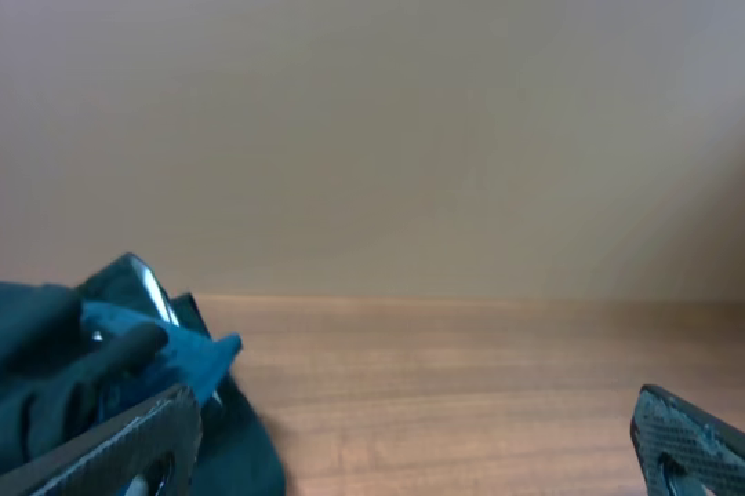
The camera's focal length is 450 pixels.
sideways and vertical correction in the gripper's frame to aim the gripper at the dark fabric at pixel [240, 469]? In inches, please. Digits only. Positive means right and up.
(-5.9, -10.2)
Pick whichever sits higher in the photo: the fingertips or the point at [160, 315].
the point at [160, 315]
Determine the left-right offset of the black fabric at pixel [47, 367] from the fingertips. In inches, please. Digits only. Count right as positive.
-9.9
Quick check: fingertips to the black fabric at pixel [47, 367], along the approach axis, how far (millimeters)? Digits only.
161
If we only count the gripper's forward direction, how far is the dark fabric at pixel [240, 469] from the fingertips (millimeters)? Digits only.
182
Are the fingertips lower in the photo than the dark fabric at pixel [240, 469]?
no
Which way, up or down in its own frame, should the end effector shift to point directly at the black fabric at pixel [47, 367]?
down
